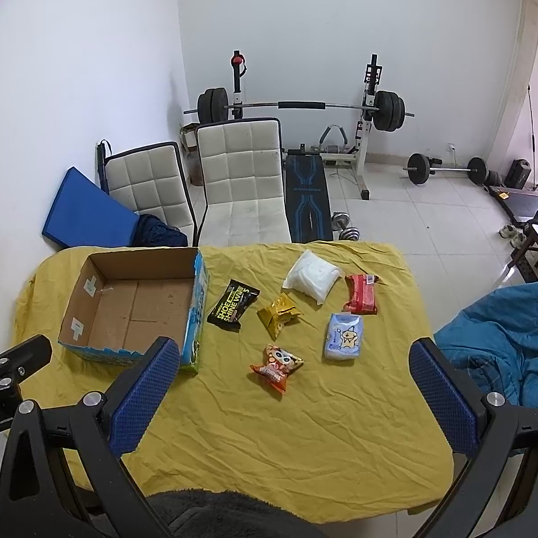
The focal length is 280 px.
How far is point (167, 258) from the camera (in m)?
0.59
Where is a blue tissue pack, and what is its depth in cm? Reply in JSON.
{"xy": [344, 336], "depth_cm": 53.7}
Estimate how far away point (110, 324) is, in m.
0.56
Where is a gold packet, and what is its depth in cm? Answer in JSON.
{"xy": [278, 314], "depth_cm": 57.9}
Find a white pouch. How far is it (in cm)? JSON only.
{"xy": [311, 281], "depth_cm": 61.8}
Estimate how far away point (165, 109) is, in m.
1.54
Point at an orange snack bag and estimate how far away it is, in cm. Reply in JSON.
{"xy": [278, 365], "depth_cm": 49.4}
